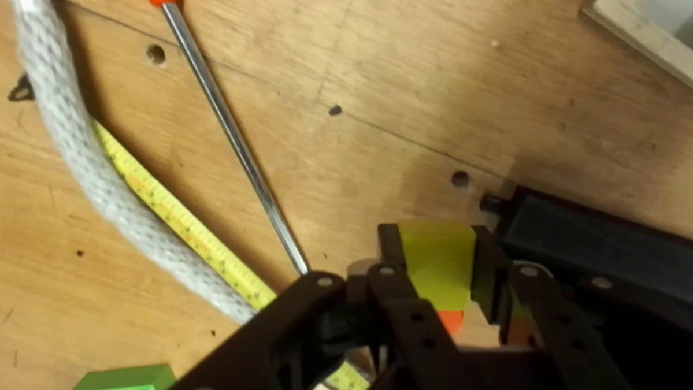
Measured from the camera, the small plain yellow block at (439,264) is 15 cm away.
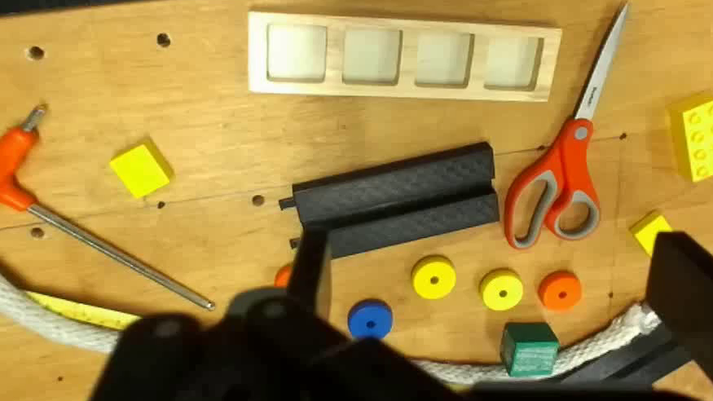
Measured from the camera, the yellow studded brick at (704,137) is 45 cm away.
